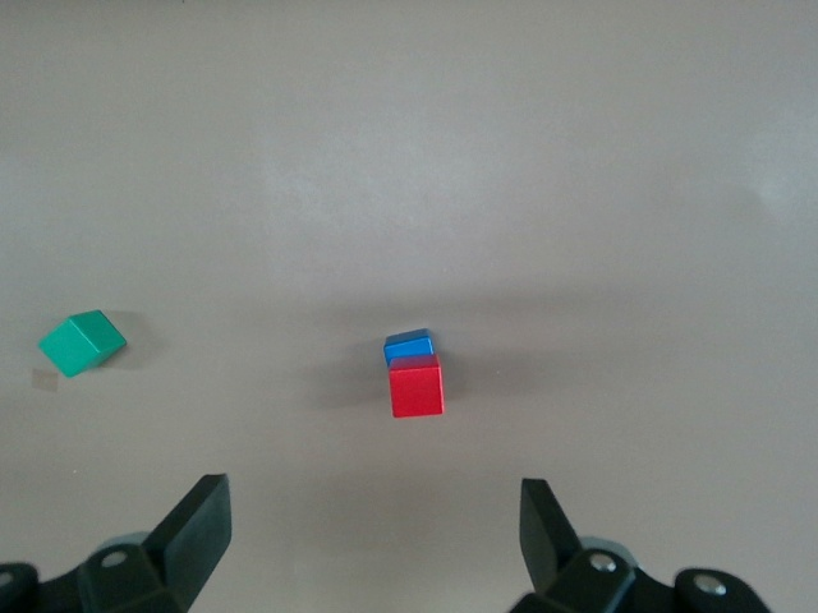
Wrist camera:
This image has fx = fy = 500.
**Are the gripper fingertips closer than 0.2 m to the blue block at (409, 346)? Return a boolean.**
false

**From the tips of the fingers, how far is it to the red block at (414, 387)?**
0.307 m

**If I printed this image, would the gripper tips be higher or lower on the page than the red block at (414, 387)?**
lower

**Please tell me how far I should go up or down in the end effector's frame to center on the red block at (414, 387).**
down: 0.051 m

